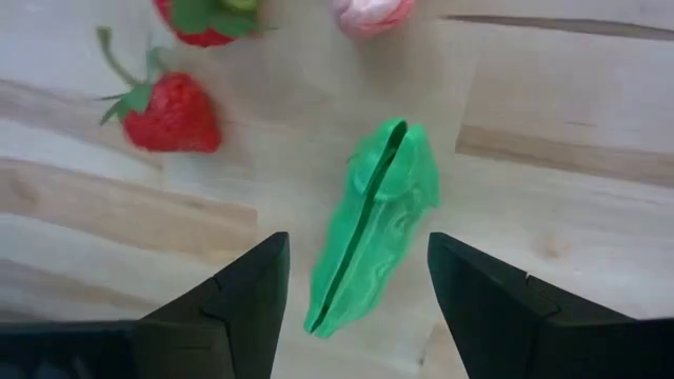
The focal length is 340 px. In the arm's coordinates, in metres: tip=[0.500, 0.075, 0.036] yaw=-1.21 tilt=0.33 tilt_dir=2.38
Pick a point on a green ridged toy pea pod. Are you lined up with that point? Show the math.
Green ridged toy pea pod: at (374, 223)
Going straight down, the gripper lands at: (374, 236)
Gap right in the image ≈ 0.000 m
Gap up in the image ≈ 0.004 m
Image right, in the arm's axes = (cos(yaw), sin(yaw)) = (cos(-1.21), sin(-1.21)) = (0.353, -0.936)
Image up, in the arm's axes = (-sin(yaw), cos(yaw)) = (0.936, 0.353)
Move = gap right × image right + gap up × image up = 0.000 × (0.353, -0.936) + 0.004 × (0.936, 0.353) = (0.004, 0.001) m
New position = tip + move = (0.500, 0.075) + (0.004, 0.001) = (0.504, 0.076) m
Length of the move = √(0.004² + 0.001²) = 0.004 m
Lined up (within 0.02 m)? 0.004 < 0.02, so yes
